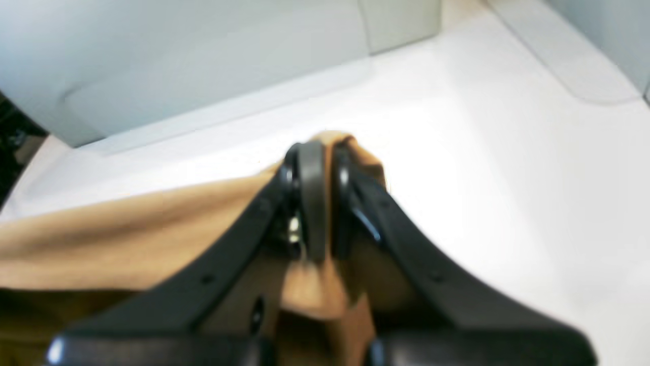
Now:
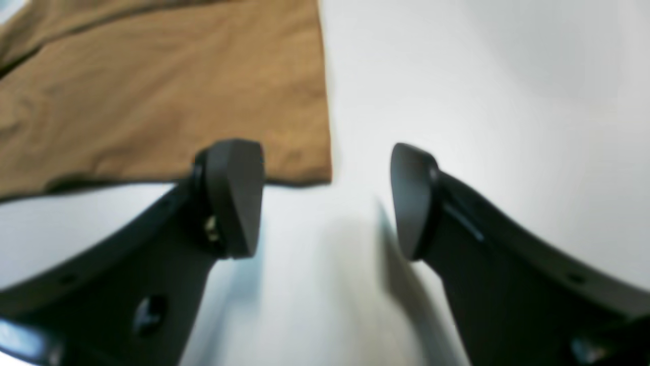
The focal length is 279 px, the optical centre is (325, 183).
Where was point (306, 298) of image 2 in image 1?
out of view
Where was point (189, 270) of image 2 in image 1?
on the gripper
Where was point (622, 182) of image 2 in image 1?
out of view
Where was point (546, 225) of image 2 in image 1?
out of view
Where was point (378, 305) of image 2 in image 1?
out of view
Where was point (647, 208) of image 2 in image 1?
out of view
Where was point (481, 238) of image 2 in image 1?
on the gripper
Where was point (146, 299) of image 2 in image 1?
on the gripper
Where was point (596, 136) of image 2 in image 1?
out of view
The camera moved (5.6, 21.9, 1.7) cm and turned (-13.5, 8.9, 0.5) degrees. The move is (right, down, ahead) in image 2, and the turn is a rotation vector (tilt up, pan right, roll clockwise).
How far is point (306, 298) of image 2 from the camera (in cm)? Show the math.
Same point in image 1: out of view, so can't triangulate
Depth ≈ 12.4 cm
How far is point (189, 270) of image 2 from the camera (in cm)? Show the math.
Same point in image 1: it moves with the camera, so can't triangulate
Depth ≈ 7.7 cm
